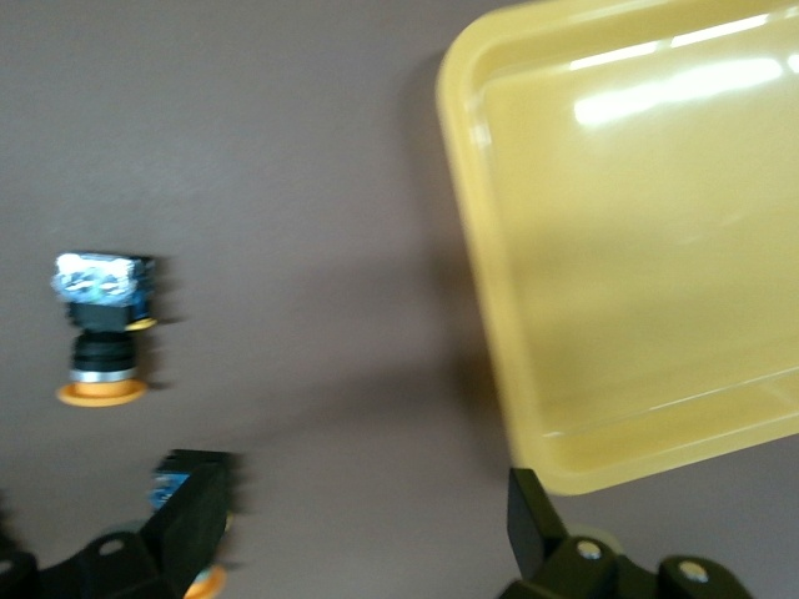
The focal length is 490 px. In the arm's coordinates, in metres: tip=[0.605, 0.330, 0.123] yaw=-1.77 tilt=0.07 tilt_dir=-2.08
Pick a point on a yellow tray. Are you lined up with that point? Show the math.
Yellow tray: at (622, 134)
Going straight down, the gripper lands at: (367, 373)
Gap right in the picture ≈ 0.149 m
Gap up in the picture ≈ 0.137 m
Picture right, in the arm's axes = (cos(yaw), sin(yaw)) = (cos(-1.77), sin(-1.77)) = (-0.198, -0.980)
Picture up, in the arm's axes = (-sin(yaw), cos(yaw)) = (0.980, -0.198)
Move = gap right × picture right + gap up × picture up = 0.149 × (-0.198, -0.980) + 0.137 × (0.980, -0.198) = (0.105, -0.173) m
Target = tip + move = (0.605, 0.330) + (0.105, -0.173) = (0.710, 0.157) m
Distance to move = √(0.105² + (-0.173)²) = 0.202 m
Lined up (within 0.02 m)? 0.202 ≥ 0.02, so no
